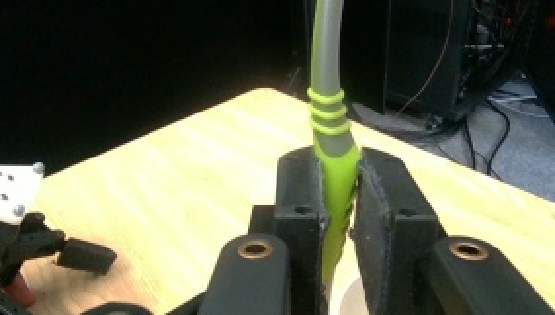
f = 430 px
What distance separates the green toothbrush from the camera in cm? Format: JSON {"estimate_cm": 9.4}
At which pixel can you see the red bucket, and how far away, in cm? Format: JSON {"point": null, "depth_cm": null}
